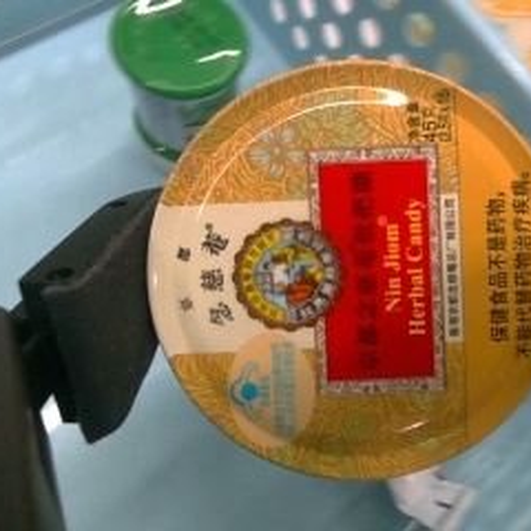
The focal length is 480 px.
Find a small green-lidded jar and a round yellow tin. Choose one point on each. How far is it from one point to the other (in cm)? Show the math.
Small green-lidded jar: at (178, 56), depth ≈ 13.6 cm
Round yellow tin: at (359, 271), depth ≈ 7.2 cm
Difference in the image plane ≈ 7.6 cm
Depth difference = 13.6 - 7.2 = 6.4 cm
Total distance = √(difference in the image plane² + depth difference²) = √(7.6² + 6.4²) = 9.9 cm
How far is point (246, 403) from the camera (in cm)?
7.2
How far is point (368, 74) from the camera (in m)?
0.07
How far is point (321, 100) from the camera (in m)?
0.07
